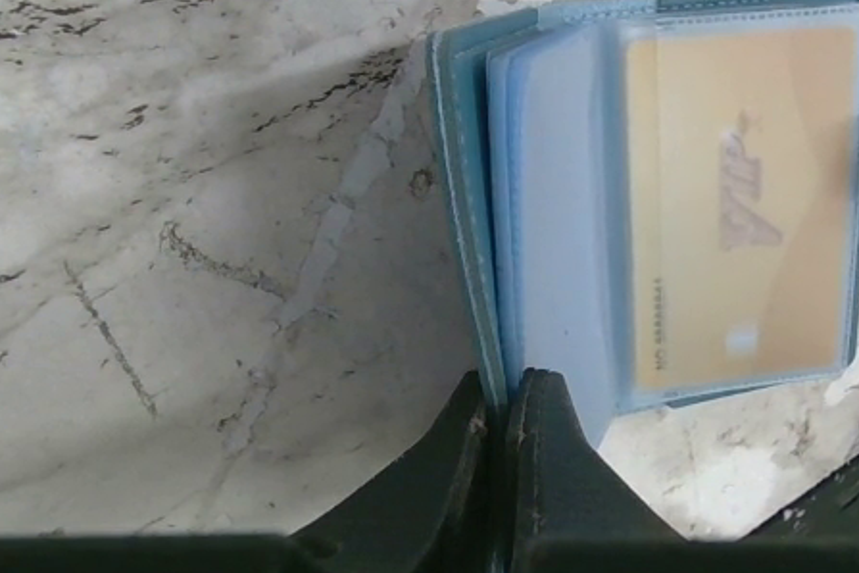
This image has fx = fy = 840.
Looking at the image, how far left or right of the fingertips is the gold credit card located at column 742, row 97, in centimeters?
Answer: right by 4.7 centimeters
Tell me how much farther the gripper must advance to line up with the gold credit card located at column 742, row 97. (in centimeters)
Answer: about 5.7 centimeters
